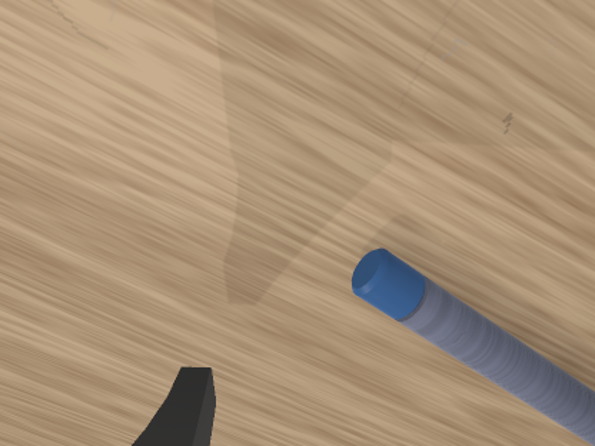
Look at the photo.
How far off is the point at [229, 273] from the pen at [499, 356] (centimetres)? Roughly 5.7 cm
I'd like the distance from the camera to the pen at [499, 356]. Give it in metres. Roughly 0.130 m
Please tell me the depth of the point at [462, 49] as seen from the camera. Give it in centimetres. Roughly 10.2 cm
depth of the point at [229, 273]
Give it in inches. Roughly 5.3 in
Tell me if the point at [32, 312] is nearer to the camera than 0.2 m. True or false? True
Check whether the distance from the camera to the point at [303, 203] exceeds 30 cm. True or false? False
